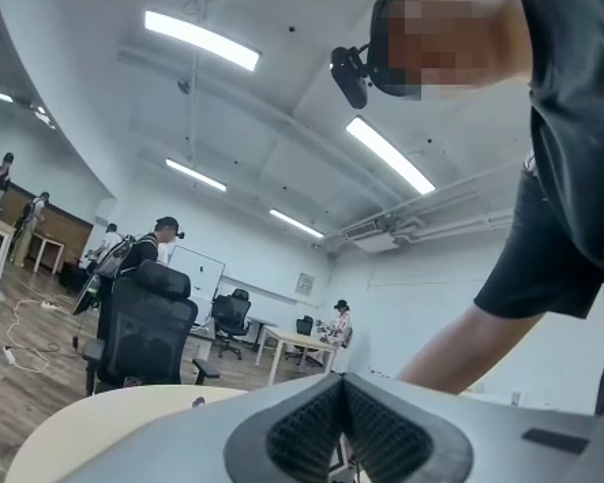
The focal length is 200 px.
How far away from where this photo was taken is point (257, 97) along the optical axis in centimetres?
264.0

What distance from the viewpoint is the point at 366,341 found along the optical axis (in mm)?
3654

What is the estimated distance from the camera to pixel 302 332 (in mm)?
4787

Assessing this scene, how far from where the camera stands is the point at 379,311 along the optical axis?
370.0cm

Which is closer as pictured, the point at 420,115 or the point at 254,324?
the point at 420,115

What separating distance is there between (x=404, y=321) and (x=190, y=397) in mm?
3435

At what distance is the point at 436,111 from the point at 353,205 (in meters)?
2.44

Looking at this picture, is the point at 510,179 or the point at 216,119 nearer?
the point at 510,179

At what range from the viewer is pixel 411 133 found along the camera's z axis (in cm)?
247.7

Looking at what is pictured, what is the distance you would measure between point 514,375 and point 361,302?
3197mm

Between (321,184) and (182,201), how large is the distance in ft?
10.94

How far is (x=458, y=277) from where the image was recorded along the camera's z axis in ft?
8.36

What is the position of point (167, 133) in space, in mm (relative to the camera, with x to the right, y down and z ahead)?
(-2780, -2241, 3786)

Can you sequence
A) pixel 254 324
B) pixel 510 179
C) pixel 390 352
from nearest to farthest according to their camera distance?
pixel 510 179 < pixel 390 352 < pixel 254 324

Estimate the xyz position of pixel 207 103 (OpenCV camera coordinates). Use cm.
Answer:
(-155.5, -223.5, 301.2)

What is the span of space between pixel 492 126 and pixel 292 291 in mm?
5403

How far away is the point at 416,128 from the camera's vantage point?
2389 mm

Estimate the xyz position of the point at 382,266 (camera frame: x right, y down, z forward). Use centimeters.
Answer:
(174.0, 53.0, 420.2)

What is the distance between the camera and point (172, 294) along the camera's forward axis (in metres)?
1.18

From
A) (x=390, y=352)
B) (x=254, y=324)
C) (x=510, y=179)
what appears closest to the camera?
(x=510, y=179)

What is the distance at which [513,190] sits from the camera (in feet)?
6.89

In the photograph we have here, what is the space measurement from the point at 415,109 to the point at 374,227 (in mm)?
2107
